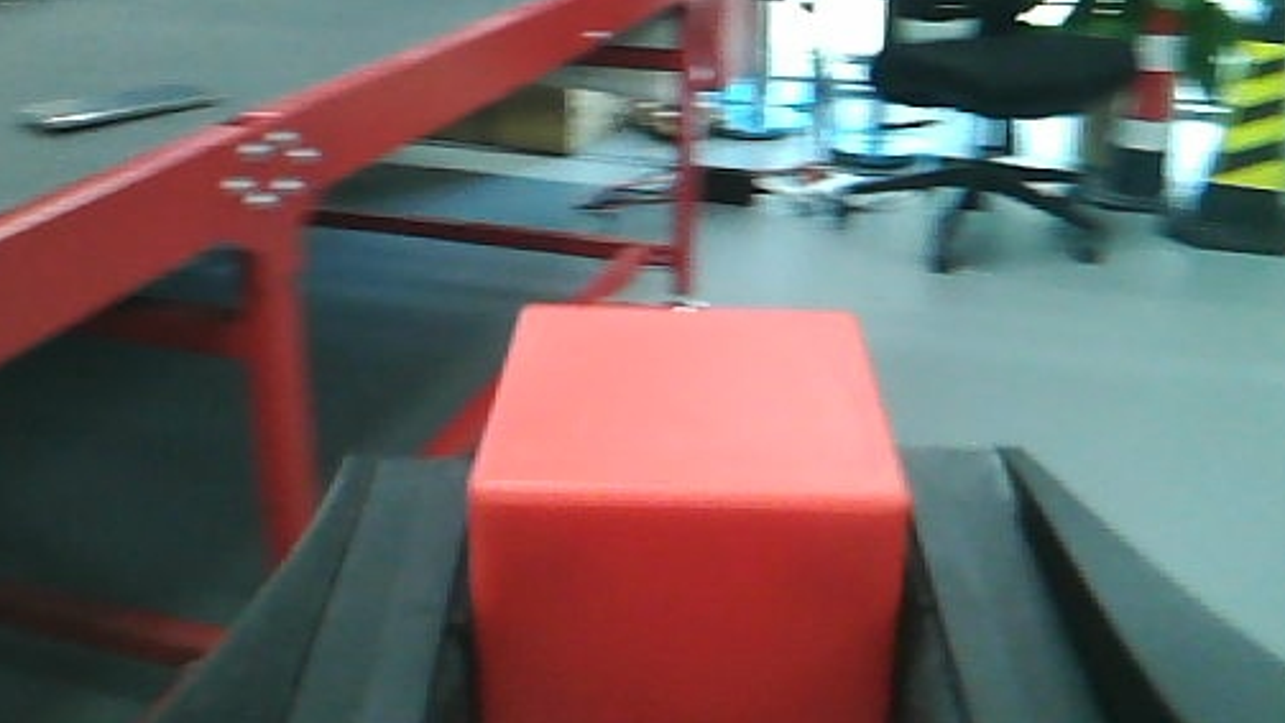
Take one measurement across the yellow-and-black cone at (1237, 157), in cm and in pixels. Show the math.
Actual size ≈ 39.6 cm
Endpoints: (1237, 77), (1237, 249)
Size in pixels = 249 − 77 = 172 px
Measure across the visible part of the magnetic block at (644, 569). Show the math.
Actual size ≈ 3.2 cm
Endpoints: (472, 566), (901, 574)
Size in pixels = √((901 − 472)² + (574 − 566)²) = 429 px
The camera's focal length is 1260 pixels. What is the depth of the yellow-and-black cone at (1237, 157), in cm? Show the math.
Distance = focal length × actual size ÷ size in pixels = 1260 × 39.6 ÷ 172 = 290.1 cm
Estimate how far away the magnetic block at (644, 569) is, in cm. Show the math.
Distance = focal length × actual size ÷ size in pixels = 1260 × 3.2 ÷ 429 = 9.4 cm
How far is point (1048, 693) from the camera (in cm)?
8.3
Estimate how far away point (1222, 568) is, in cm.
178.9
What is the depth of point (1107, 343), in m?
2.474
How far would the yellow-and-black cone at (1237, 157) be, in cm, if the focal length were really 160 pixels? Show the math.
Distance = focal length × actual size ÷ size in pixels = 160 × 39.6 ÷ 172 = 36.8 cm
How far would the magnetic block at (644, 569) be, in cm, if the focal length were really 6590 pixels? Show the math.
Distance = focal length × actual size ÷ size in pixels = 6590 × 3.2 ÷ 429 = 49.2 cm
